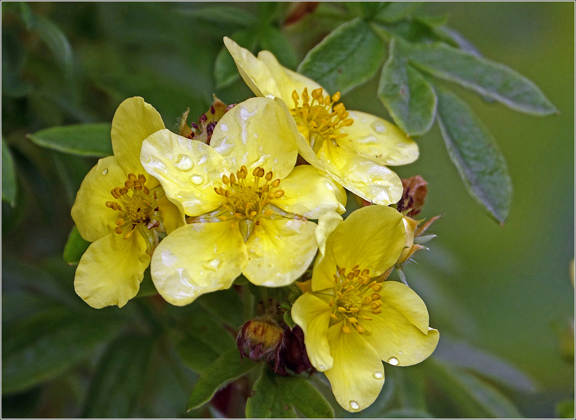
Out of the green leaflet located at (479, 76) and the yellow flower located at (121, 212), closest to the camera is the yellow flower.
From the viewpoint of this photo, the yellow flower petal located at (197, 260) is 10 cm away.
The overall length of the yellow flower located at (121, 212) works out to 3 cm.
